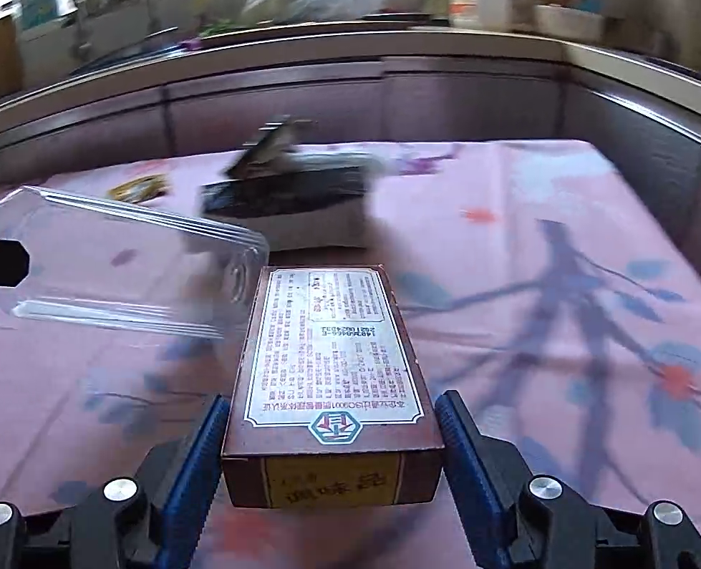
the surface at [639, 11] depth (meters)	0.836
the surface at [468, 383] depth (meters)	0.213
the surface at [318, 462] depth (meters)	0.104
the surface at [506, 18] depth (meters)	0.814
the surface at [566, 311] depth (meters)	0.247
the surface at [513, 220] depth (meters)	0.341
